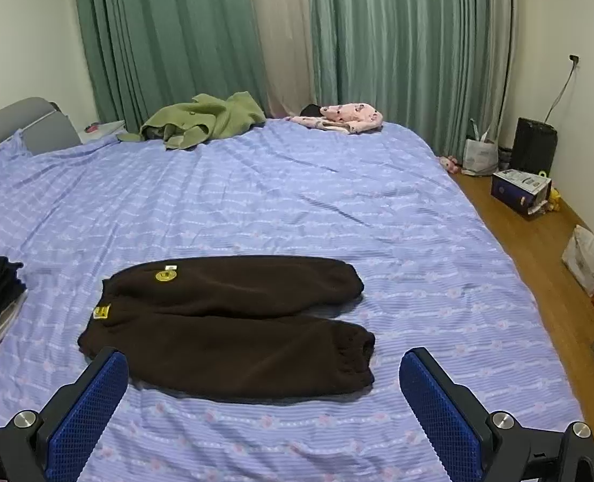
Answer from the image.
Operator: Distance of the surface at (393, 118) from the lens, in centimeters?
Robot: 220.5 cm or so.
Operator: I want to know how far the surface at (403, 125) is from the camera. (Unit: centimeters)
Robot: Roughly 225.3 cm from the viewpoint.
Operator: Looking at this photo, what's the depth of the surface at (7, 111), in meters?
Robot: Approximately 1.154 m.
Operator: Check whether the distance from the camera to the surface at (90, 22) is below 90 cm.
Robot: Nope.
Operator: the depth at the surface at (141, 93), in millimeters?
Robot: Somewhere near 2104 mm.
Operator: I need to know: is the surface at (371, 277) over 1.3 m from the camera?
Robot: Nope.
